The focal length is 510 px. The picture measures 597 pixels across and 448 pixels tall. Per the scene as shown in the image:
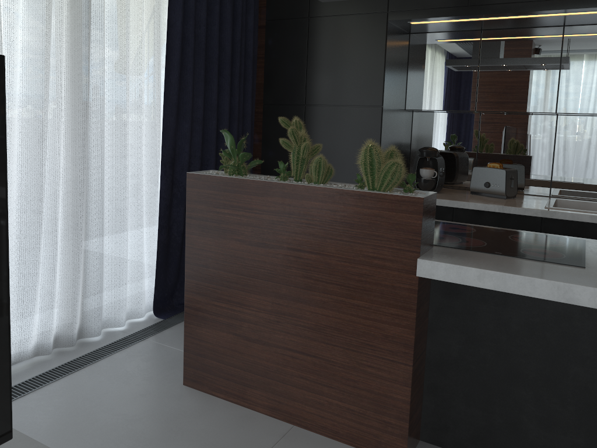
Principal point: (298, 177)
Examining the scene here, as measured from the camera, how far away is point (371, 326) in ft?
6.08

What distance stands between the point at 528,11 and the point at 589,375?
2026mm

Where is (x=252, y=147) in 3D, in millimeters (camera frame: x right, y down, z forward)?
(-349, -227, 3873)

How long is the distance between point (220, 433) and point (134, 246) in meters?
1.33

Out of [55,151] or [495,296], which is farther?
[55,151]

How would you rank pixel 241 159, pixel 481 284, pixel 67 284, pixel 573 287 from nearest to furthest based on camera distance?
1. pixel 573 287
2. pixel 481 284
3. pixel 241 159
4. pixel 67 284

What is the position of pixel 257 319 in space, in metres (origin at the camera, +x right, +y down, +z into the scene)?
(-0.16, 0.57, 2.09)

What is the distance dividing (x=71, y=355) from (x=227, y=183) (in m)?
1.28

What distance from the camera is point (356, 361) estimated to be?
1.89m

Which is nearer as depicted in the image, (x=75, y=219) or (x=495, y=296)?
(x=495, y=296)

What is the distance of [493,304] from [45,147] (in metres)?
2.01

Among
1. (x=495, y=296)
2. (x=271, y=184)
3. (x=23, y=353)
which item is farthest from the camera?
(x=23, y=353)

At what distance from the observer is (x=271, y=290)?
2.05 metres

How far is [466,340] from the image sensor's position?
6.13 feet

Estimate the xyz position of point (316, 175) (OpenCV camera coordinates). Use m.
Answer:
(0.07, -0.01, 1.96)

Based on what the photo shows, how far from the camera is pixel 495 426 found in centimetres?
184

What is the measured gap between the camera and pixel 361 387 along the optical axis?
1889mm

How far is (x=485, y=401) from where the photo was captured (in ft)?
6.07

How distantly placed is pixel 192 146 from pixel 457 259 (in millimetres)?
2014

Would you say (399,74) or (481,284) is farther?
(399,74)

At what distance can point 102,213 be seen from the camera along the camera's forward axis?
2.73m

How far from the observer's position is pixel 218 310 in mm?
2190

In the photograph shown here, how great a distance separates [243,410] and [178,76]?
1877mm
